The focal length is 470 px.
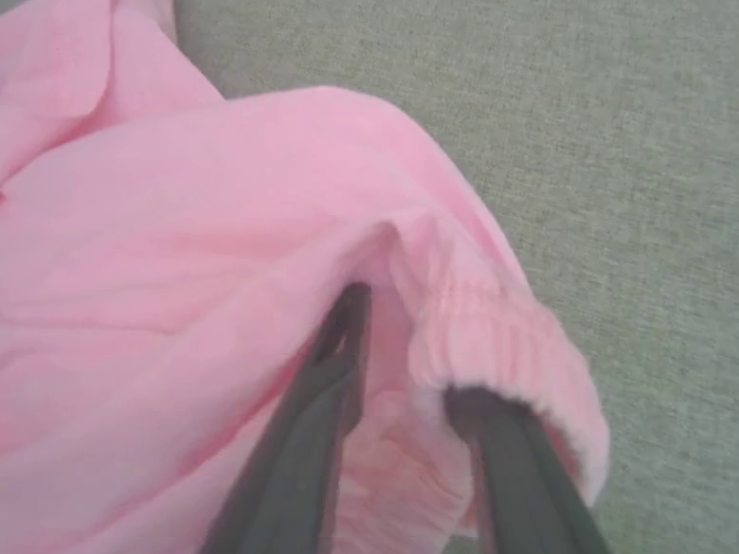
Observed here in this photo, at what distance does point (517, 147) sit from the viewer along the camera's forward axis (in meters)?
0.14

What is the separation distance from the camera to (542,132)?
0.14 meters

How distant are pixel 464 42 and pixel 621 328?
4.37 inches

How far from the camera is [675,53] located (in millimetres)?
148

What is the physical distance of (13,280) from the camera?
14.0 cm

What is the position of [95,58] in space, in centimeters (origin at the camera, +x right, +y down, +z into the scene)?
(-9.1, -7.3, 15.3)

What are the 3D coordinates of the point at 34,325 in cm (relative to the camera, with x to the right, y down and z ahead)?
(-9.6, 1.4, 13.6)

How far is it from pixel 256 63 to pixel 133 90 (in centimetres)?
4.5

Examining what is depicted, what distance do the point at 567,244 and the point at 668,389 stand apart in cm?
4.5

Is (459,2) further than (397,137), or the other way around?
(459,2)

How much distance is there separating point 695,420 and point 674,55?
0.12 metres

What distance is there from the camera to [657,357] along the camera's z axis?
0.12 meters

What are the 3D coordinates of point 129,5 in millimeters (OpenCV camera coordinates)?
(-85, -96, 160)

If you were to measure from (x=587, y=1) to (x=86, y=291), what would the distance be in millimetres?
193

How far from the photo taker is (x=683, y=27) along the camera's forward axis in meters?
0.15

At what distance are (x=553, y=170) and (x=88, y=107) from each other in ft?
0.49

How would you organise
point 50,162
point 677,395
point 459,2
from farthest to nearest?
point 459,2
point 50,162
point 677,395

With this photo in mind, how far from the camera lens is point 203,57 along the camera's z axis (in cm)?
18.0

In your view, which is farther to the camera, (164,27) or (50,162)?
(164,27)

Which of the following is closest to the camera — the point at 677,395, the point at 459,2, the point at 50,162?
the point at 677,395

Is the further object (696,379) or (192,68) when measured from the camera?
(192,68)

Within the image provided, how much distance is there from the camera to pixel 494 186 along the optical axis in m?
0.14

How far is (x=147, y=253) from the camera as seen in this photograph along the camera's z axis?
0.442 feet
